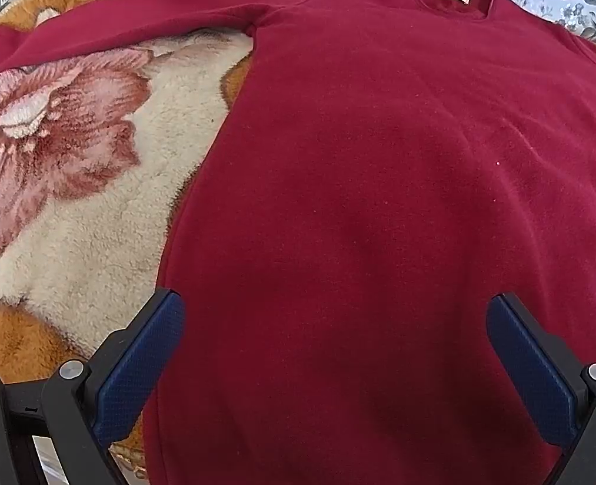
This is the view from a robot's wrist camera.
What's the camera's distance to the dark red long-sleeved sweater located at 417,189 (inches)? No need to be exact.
about 6 inches
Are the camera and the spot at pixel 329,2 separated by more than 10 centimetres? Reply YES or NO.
YES
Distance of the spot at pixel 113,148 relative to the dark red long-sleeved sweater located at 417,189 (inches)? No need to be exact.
about 7 inches
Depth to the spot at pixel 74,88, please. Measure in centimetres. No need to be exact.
about 24 centimetres
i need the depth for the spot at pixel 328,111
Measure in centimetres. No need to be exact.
about 20 centimetres
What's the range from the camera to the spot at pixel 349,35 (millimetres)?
about 250 millimetres
